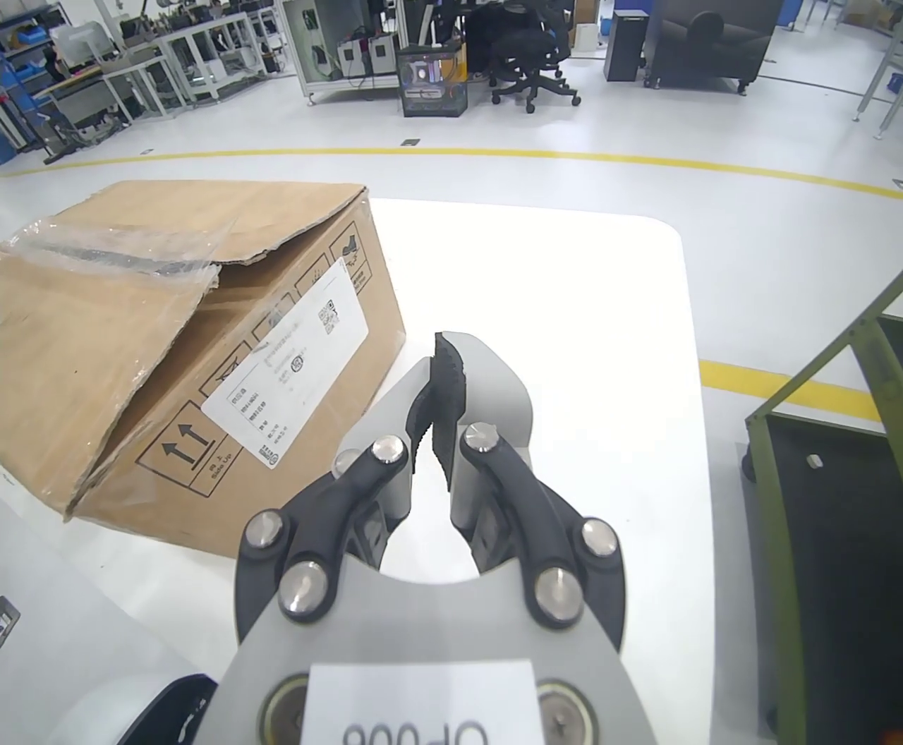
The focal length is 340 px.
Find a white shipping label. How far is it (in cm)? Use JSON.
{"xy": [264, 402], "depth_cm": 19.9}
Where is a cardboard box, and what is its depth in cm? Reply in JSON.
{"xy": [117, 353], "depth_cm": 15.4}
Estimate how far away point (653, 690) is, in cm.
17.8
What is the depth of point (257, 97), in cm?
356.4
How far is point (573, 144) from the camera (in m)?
1.963
